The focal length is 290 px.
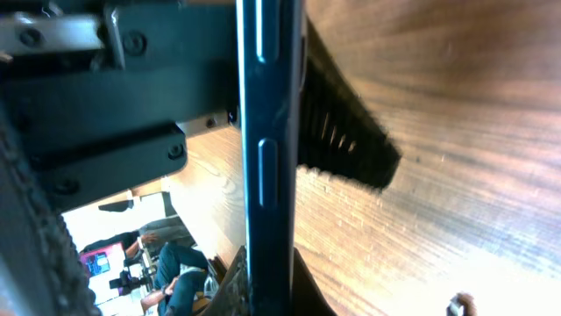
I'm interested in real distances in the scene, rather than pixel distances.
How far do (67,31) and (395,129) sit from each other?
16.5cm

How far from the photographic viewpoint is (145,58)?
0.091 metres

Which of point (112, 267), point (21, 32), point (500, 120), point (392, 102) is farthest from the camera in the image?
point (112, 267)

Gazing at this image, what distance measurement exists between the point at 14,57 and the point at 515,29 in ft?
0.594

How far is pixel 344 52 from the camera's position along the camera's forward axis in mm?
198

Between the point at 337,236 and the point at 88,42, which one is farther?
the point at 337,236

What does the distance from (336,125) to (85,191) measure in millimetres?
91

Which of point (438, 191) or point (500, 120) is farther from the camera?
point (438, 191)

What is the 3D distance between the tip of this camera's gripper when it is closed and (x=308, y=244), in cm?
19.5

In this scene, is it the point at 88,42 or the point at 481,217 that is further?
the point at 481,217

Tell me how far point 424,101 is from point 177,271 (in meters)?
1.944

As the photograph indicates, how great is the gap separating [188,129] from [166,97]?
2.2 centimetres

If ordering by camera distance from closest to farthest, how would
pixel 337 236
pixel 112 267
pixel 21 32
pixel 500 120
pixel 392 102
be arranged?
pixel 21 32, pixel 500 120, pixel 392 102, pixel 337 236, pixel 112 267

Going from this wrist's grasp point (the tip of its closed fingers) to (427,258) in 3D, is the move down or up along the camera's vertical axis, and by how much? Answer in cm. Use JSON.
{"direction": "down", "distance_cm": 2.8}

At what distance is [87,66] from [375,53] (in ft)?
0.506

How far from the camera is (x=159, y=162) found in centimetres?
11.3

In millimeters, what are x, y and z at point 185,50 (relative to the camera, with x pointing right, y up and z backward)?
(-32, 36, -97)

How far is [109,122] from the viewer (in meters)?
0.100

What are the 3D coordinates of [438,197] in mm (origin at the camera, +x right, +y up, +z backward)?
(92, -24, -161)

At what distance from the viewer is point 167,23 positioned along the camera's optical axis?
3.54 inches

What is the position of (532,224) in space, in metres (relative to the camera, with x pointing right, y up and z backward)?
(0.115, -0.030, -0.127)

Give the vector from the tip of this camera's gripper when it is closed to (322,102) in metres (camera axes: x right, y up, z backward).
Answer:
(0.016, 0.054, -0.008)

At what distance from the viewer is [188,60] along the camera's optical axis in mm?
100

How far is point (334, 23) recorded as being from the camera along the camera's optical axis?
0.201 m

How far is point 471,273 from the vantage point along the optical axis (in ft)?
0.504

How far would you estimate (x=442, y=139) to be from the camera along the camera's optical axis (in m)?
0.153

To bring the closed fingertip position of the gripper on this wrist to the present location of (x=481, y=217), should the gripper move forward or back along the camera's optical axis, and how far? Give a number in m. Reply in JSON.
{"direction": "forward", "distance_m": 0.049}
